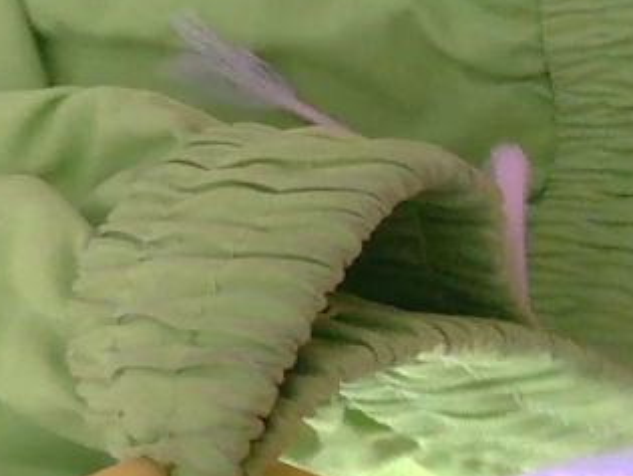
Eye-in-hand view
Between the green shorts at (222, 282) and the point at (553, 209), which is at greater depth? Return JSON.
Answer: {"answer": "point at (553, 209)"}
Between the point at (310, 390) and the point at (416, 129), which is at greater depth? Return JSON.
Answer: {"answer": "point at (416, 129)"}
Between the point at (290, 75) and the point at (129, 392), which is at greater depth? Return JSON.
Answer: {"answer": "point at (290, 75)"}
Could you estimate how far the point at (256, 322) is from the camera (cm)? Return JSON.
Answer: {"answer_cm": 8.2}
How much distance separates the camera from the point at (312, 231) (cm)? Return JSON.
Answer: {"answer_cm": 8.9}
